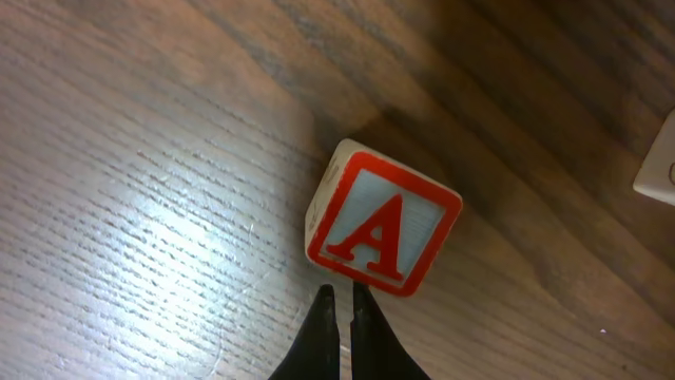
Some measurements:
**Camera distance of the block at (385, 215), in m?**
approx. 0.079 m

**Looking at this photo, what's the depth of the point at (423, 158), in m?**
approx. 0.108 m

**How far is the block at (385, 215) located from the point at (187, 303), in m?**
approx. 0.076 m

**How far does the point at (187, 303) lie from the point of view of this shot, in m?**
approx. 0.113 m

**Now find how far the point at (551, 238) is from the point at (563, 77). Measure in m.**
approx. 0.053 m

